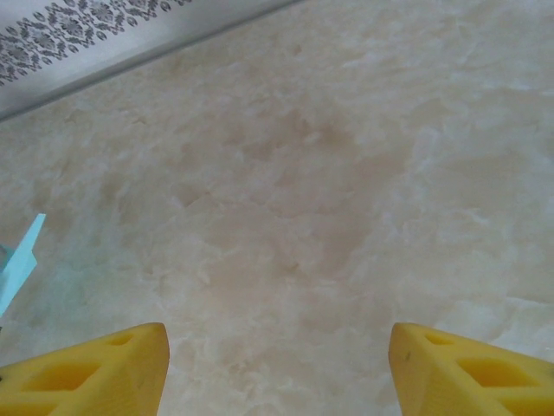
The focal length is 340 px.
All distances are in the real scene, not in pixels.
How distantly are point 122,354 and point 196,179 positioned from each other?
1.024 ft

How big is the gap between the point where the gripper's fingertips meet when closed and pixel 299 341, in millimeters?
178

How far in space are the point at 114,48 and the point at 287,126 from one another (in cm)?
36.0

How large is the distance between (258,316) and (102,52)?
0.499 meters

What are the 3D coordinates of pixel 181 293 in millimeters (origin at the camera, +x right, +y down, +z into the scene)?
(-90, 76, 319)

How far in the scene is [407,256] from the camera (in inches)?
10.03

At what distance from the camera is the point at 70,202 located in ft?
1.453

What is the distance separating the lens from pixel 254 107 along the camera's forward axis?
0.383 metres

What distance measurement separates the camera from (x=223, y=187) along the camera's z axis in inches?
13.84

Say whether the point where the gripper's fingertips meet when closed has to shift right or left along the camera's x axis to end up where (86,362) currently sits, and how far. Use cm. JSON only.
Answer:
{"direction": "left", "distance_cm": 4.0}

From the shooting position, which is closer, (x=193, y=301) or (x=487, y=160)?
(x=487, y=160)

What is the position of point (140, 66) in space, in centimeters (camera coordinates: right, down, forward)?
(-20.9, -22.3, 51.9)

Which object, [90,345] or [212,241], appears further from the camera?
[212,241]

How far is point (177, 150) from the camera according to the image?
1.325 ft

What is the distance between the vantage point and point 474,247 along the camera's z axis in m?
0.240

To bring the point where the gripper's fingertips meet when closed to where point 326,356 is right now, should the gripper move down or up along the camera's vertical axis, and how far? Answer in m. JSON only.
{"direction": "down", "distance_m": 0.070}

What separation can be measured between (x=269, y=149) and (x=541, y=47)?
250 millimetres

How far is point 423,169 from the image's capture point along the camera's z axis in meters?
0.278

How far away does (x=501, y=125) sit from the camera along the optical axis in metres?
0.268

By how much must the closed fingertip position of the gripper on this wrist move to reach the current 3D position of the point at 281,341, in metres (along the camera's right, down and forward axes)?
(0.003, 0.065, 0.171)

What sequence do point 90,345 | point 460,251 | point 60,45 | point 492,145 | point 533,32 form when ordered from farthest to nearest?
point 60,45, point 533,32, point 492,145, point 460,251, point 90,345

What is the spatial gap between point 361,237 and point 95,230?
31.0 centimetres

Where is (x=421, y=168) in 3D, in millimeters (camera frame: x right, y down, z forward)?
(119, -35, 279)

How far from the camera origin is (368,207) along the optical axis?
28.3 cm

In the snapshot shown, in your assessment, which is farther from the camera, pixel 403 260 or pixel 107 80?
pixel 107 80

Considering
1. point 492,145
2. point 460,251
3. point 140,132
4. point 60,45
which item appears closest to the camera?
point 460,251

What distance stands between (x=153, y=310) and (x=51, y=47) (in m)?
0.470
